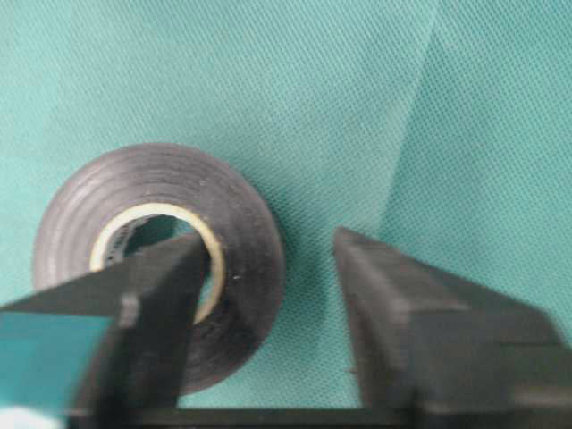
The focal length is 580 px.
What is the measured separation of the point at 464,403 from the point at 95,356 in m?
0.050

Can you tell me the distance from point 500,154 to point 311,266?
6.5cm

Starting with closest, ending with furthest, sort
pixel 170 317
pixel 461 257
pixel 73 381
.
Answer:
pixel 73 381 → pixel 170 317 → pixel 461 257

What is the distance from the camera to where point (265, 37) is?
0.176 m

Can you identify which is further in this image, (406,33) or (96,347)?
(406,33)

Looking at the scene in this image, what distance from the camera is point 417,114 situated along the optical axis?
0.174 metres

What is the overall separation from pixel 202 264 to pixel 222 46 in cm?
7.3

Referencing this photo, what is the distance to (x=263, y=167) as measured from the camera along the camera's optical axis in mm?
175

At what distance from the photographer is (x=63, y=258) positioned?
0.480ft

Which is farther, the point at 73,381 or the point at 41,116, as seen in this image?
the point at 41,116

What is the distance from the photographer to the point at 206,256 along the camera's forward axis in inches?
5.75

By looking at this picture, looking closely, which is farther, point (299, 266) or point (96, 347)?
point (299, 266)

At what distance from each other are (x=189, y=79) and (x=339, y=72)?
4.6cm

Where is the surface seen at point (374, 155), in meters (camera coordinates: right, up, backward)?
(0.027, 0.020, -0.174)

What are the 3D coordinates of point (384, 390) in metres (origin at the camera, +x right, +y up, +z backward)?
(0.020, -0.033, -0.115)

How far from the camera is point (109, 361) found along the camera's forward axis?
8.1 centimetres

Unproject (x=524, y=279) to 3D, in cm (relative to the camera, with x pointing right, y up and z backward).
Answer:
(7.1, -1.7, -17.1)

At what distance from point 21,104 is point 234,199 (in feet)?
0.266

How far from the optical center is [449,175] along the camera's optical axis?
6.81 inches

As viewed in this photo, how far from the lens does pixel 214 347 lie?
5.85 inches

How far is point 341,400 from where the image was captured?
17.2 cm

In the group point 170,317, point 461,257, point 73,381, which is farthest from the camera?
point 461,257

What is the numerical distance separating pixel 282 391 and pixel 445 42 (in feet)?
0.378
